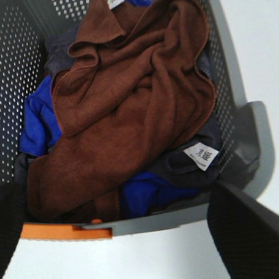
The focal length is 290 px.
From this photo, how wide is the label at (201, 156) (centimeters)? 2.8
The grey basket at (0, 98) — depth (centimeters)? 33.7
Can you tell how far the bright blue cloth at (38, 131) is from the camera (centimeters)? 36.9
